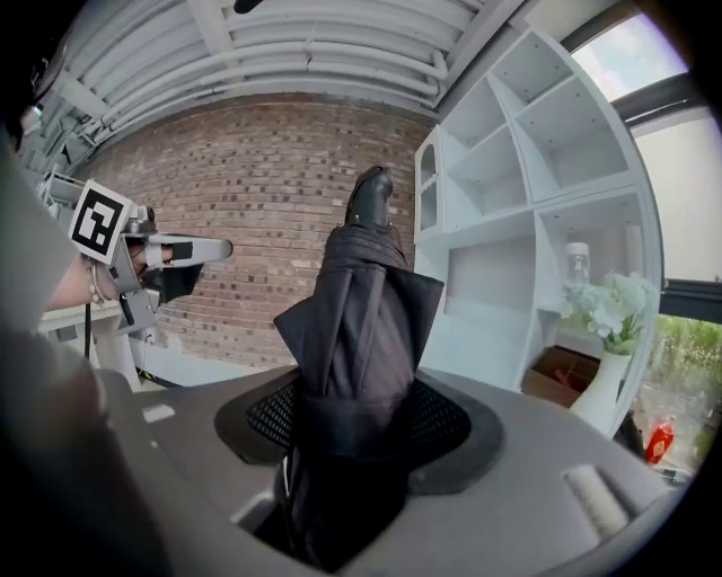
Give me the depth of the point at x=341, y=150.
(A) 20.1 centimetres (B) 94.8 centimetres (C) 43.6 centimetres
(B) 94.8 centimetres
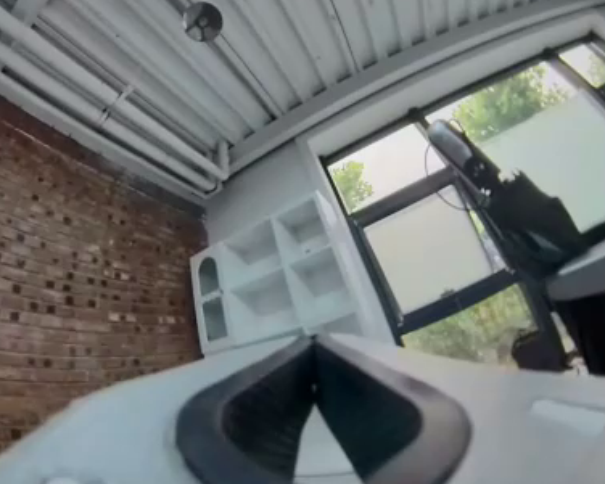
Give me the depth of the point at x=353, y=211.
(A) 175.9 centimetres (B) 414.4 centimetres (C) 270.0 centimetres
(A) 175.9 centimetres
